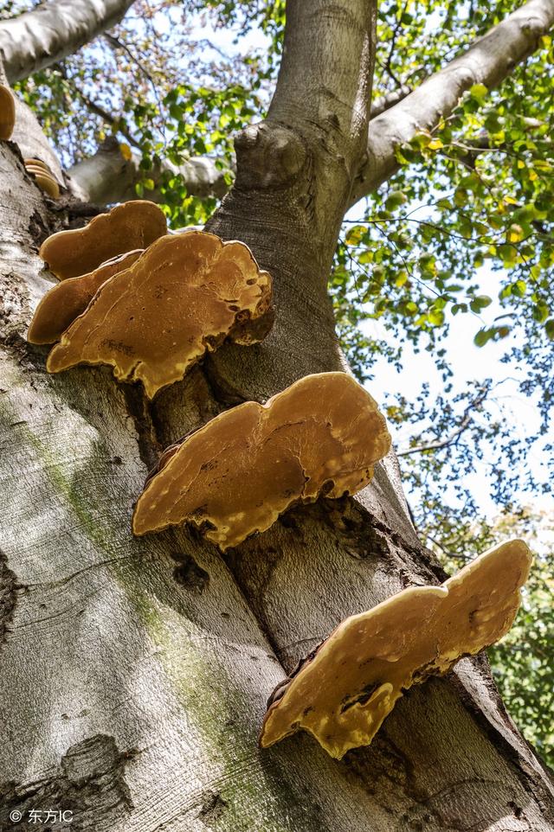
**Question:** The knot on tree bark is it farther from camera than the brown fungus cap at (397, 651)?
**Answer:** Yep

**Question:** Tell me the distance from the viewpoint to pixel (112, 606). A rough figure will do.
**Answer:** About 1.2m

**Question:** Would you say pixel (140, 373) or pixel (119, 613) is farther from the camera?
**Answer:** Pixel (140, 373)

